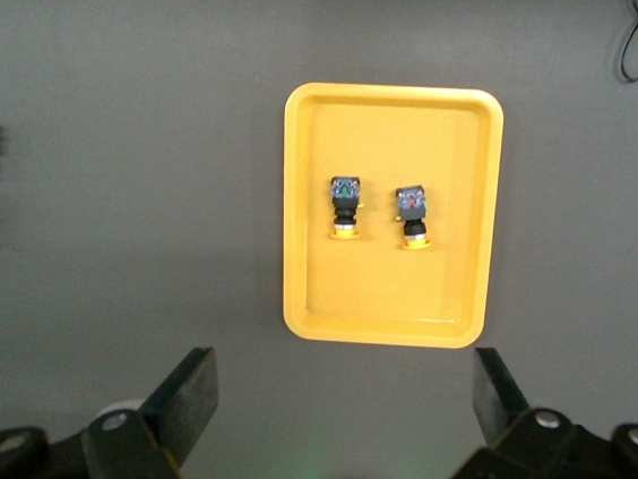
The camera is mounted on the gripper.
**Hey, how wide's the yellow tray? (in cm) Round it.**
~27 centimeters

